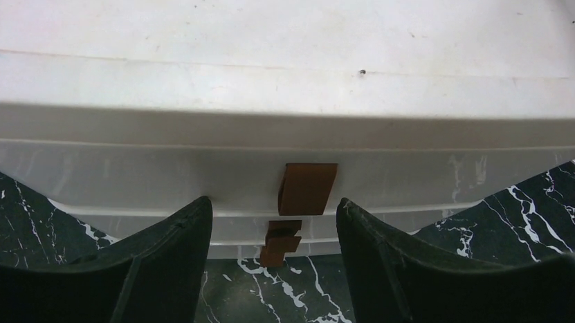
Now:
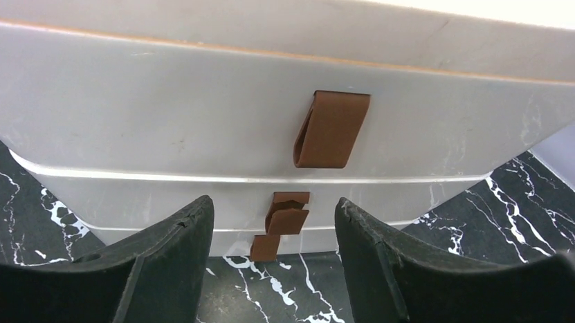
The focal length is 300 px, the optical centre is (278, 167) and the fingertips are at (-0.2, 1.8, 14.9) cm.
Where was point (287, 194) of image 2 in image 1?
[281, 222]
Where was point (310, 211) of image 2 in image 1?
[302, 236]
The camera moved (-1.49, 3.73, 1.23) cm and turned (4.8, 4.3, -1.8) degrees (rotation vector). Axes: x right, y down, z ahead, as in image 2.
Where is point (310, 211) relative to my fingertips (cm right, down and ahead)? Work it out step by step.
Match in image 1: (302, 236)
Lens distortion: small
Corrected for the turn = (302, 236) rotated by (-4.8, -4.3, 1.8) degrees = (277, 263)
Disparity in y = 263 - 211 = 52 px
Pixels from centre = 263 - 167 = 96 px
Depth = (focal length * move down - pixels from centre * move ahead) / disparity = (300 * 3.73 - 96 * 1.23) / 52 = (1119 - 118.08) / 52 = 1000.92 / 52 = 19.2 cm
Right of the camera = (x - centre x) * depth / focal length = (310 - 278) * 19.2 / 300 = 2.0 cm
Down from the camera = (y - centre y) * depth / focal length = (211 - 167) * 19.2 / 300 = 2.8 cm
Offset = (right, down, depth) - fingertips = (2.0, 2.8, 19.2) - (-0.2, 1.8, 14.9) = (2.2, 1.0, 4.3) cm
Between the fingers? no
